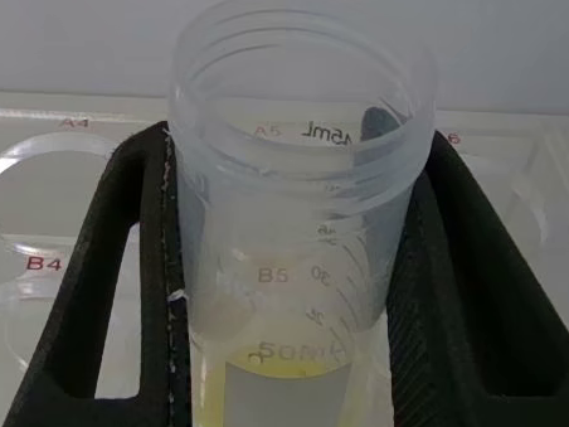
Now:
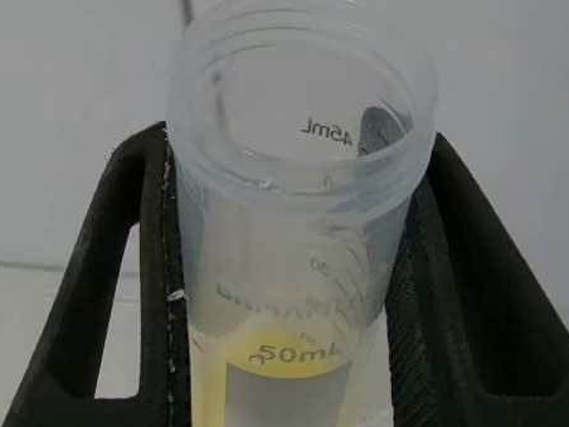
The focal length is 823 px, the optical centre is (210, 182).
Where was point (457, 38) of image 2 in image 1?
out of view
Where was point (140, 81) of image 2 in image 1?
out of view
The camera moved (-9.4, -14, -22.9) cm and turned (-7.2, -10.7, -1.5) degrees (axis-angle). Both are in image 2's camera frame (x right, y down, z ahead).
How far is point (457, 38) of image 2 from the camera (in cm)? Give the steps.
Same point in image 1: out of view, so can't triangulate
Depth: about 34.5 cm
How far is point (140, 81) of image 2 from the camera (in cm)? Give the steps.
Same point in image 1: out of view, so can't triangulate
Depth: about 39.3 cm
